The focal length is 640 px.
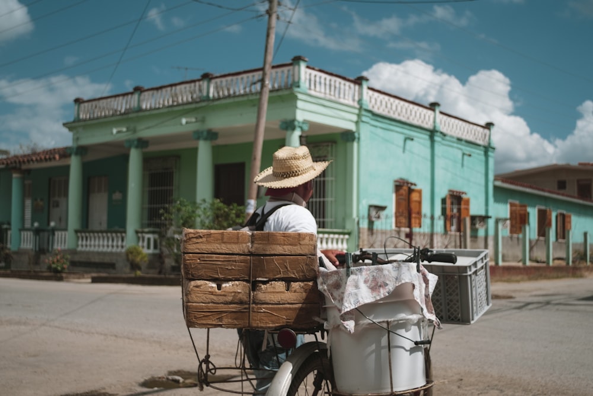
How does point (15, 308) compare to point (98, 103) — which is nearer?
point (15, 308)

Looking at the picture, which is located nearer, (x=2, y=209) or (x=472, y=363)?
(x=472, y=363)

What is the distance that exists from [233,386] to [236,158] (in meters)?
14.7

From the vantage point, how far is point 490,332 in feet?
26.9

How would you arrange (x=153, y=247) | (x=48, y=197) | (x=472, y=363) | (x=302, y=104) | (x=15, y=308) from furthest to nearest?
(x=48, y=197) → (x=153, y=247) → (x=302, y=104) → (x=15, y=308) → (x=472, y=363)

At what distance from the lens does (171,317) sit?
31.4ft

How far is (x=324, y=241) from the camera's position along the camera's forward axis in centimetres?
1612

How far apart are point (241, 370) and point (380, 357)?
0.80 metres

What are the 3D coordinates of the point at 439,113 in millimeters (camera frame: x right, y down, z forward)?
(4496, -2673, 20125)

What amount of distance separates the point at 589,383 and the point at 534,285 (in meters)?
12.5

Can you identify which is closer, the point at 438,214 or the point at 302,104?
the point at 302,104

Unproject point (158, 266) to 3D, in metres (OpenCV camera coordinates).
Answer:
(-4.01, 1.98, 18.50)

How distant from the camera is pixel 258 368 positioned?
3508 mm

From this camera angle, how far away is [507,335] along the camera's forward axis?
7.96 m

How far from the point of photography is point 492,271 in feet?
56.2

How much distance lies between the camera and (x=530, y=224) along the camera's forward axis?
85.3 ft

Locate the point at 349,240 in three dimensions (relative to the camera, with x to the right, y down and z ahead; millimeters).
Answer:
(1402, 1128, 16859)

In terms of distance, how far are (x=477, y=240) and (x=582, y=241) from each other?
10594mm

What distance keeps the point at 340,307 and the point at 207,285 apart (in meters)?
0.64

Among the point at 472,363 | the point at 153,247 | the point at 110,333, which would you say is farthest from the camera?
the point at 153,247

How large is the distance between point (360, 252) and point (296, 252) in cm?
106

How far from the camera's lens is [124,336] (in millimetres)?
7785

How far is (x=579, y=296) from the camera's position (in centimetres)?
1341
